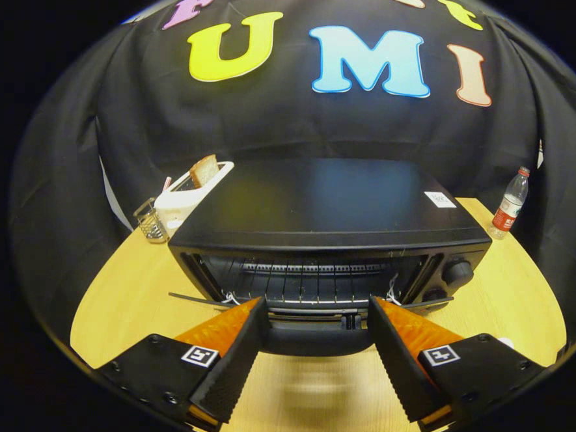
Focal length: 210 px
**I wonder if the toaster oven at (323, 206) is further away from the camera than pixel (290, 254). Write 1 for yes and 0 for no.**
1

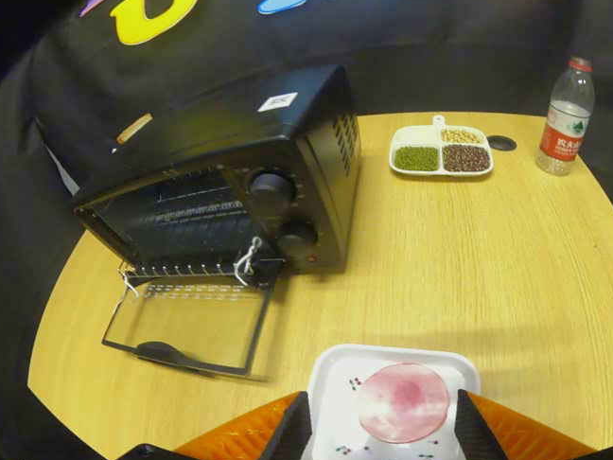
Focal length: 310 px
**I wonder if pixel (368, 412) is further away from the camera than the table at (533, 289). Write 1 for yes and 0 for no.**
0

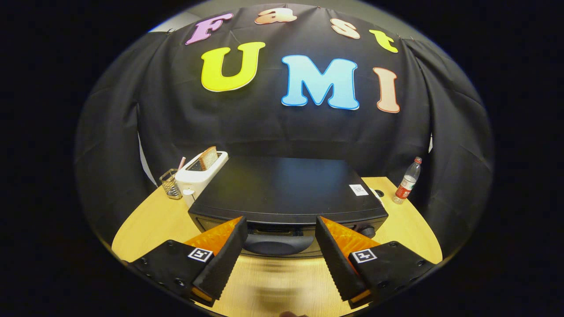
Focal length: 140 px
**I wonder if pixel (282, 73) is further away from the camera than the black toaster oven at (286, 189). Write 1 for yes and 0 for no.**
1

